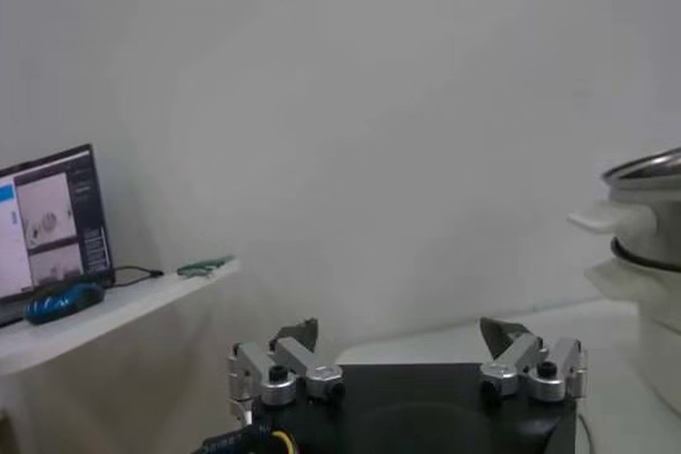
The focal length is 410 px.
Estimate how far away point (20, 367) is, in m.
0.325
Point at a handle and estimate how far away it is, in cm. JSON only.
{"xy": [623, 220], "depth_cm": 32.1}
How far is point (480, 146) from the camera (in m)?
0.648
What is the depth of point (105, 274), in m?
0.689
